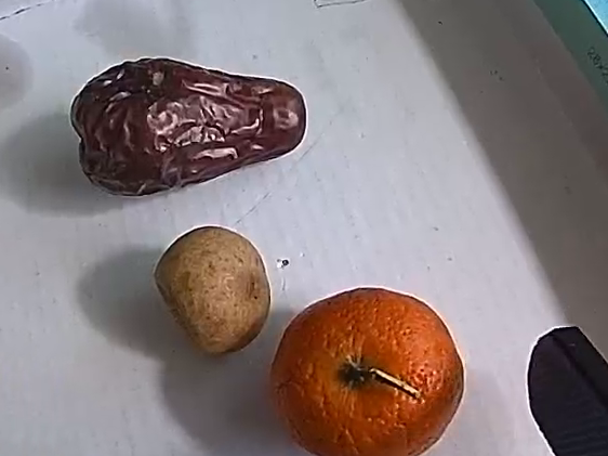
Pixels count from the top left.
Would the robot find the longan near [214, 290] narrow enough for its fingers, which open to 4 centimetres?
Yep.

How far should the longan near [214, 290] move left/right, up/down and forward/back, in the camera's frame, to reach where the red date near [187, 124] is? [cm] Use signs: + is right and up and forward.
-0.7, +3.4, +2.0

